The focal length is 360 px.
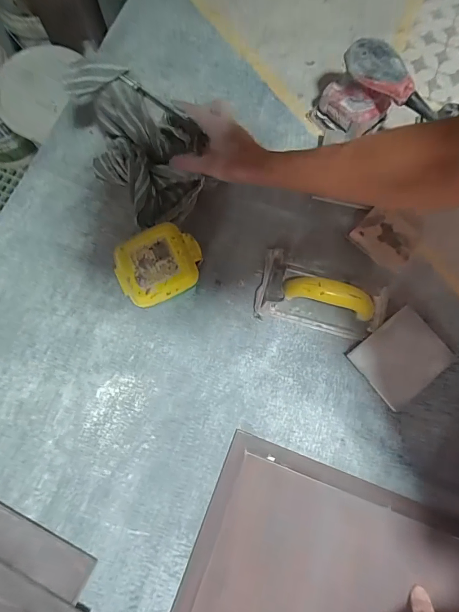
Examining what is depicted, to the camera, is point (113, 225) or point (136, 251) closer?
point (136, 251)

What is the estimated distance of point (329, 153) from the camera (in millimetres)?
424

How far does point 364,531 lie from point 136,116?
0.66 m

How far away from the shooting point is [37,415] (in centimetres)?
49.2

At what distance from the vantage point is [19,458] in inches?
18.81

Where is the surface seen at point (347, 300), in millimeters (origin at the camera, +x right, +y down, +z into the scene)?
(163, -7, 492)

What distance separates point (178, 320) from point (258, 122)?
38.4 centimetres

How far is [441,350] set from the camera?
525 millimetres

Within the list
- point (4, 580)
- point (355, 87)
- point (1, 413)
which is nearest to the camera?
point (4, 580)

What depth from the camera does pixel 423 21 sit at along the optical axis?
2.253ft

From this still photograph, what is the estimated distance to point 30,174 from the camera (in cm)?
60.0

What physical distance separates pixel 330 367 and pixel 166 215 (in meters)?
0.33

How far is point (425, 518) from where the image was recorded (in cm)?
46.7

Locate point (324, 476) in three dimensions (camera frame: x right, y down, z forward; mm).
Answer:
(127, 229, 478)

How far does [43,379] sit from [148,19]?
2.246 feet

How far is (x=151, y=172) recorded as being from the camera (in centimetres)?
53.9

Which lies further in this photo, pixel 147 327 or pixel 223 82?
pixel 223 82

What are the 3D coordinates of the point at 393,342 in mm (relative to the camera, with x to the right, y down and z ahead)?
(240, 53, 521)

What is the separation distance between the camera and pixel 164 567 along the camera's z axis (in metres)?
0.45

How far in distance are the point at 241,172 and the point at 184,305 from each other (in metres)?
0.21

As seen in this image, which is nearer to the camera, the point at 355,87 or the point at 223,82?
the point at 355,87

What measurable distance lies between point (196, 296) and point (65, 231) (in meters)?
0.23

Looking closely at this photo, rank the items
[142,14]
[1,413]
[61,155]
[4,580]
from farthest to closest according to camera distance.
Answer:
[142,14]
[61,155]
[1,413]
[4,580]
